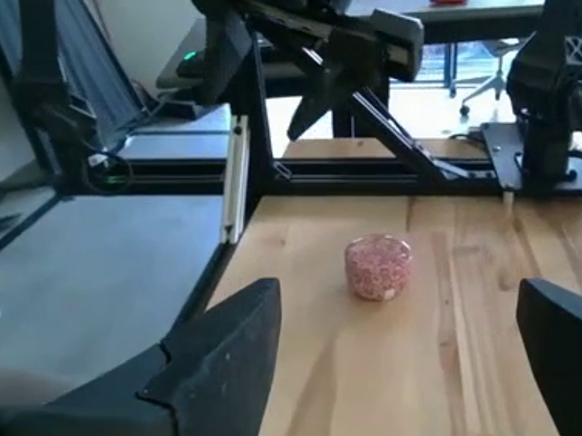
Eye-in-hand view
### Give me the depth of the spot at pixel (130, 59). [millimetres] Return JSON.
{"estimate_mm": 3558}

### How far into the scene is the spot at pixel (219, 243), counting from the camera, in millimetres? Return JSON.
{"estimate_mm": 579}

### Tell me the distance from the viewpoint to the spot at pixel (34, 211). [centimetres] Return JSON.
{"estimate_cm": 266.2}

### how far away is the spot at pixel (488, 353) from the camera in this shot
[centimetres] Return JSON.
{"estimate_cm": 38.7}

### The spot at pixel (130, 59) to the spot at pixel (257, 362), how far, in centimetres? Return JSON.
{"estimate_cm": 379.2}

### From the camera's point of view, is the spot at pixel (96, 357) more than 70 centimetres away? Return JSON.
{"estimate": true}

